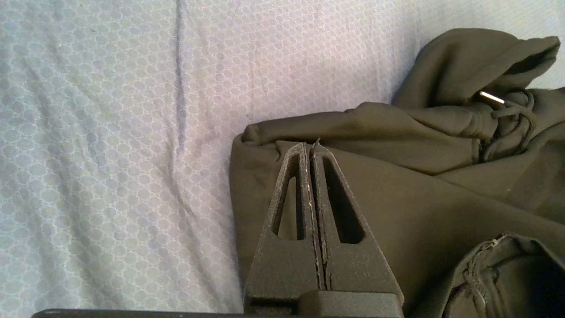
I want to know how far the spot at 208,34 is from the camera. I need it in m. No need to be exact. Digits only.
0.26
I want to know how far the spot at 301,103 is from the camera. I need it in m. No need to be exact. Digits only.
0.28
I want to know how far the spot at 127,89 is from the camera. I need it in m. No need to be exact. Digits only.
0.23
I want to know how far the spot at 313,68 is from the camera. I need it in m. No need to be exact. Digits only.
0.29
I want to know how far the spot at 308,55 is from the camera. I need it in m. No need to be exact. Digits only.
0.29
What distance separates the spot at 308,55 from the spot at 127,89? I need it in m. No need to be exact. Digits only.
0.17
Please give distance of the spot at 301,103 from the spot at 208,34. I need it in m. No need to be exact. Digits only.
0.10
